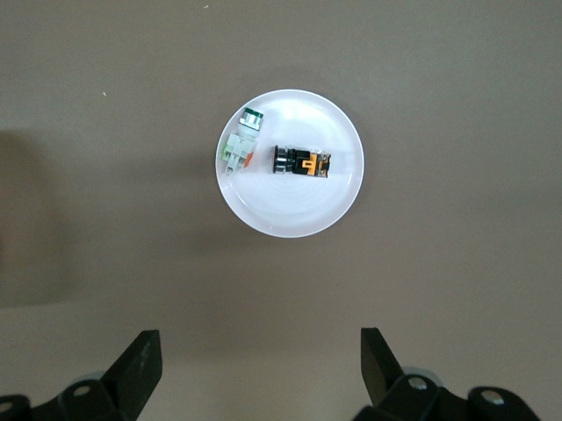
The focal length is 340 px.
1. Move the jaws to point at the small pink plate at pixel (290, 223): how far each way? Give it in centimetres. Answer in a sentence.
Getting the TCP in line with the small pink plate at pixel (290, 223) takes 2.3 cm to the right and 1.1 cm up.
2. How far from the tips of my gripper is the orange switch at pixel (301, 162)? Give it in centimetres. Answer in a sentence.
The gap between the jaw tips and the orange switch at pixel (301, 162) is about 26.5 cm.
3. What is the projected distance from the fingertips to the small pink plate at pixel (290, 223) along the approach direction? Give it in centimetres. Answer in a sentence.
Along the tool axis, the small pink plate at pixel (290, 223) sits beyond the tool tip by 29.2 cm.
